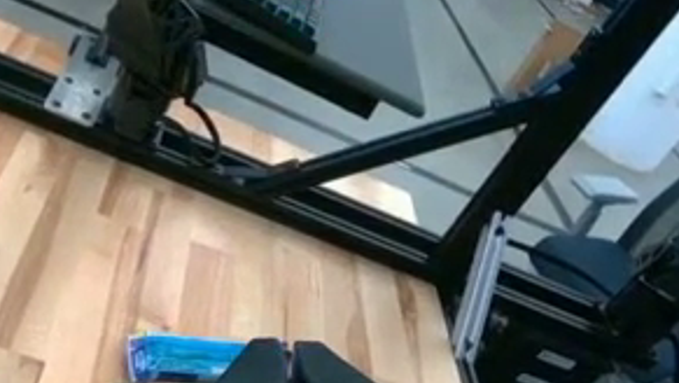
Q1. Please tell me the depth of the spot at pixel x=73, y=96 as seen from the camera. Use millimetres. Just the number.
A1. 715

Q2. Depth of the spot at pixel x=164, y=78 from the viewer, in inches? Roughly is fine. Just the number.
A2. 27

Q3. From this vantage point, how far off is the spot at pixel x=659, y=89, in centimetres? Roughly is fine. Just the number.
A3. 414

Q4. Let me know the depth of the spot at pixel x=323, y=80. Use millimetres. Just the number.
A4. 1036

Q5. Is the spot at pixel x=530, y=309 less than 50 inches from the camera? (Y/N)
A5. Y

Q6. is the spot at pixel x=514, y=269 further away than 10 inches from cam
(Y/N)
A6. Y

